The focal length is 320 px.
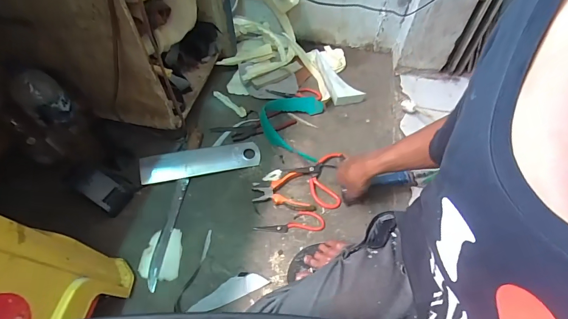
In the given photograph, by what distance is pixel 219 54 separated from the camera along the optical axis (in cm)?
103.8

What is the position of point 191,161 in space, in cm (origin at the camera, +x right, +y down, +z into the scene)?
(-24.2, 0.5, 84.4)

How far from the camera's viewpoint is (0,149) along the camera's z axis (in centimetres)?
78.2

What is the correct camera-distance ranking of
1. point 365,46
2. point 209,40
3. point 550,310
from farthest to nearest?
1. point 365,46
2. point 209,40
3. point 550,310

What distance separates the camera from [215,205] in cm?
80.1

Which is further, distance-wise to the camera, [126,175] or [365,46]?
[365,46]

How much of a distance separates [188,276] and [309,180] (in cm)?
36.6

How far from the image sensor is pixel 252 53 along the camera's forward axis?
3.662 ft

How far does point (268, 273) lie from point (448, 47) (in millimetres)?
908

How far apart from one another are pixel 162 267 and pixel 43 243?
0.262m

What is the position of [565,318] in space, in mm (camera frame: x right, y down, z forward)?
(189, 107, 218)

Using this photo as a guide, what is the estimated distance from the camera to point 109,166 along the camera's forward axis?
2.738ft

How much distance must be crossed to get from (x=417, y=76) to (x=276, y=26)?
21.42 inches

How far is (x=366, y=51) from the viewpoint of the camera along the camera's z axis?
1.208 m

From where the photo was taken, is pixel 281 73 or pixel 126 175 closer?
pixel 126 175

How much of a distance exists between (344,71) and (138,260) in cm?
85.4

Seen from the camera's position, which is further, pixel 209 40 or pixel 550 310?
pixel 209 40

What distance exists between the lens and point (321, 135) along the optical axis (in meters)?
0.951

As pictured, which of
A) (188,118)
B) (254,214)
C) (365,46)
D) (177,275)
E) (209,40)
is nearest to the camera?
(177,275)

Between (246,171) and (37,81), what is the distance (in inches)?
19.35

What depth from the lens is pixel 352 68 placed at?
1151mm

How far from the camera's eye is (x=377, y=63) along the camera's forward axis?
3.862 feet

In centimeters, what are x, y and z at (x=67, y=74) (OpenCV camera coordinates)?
(-49.7, -19.5, 74.2)
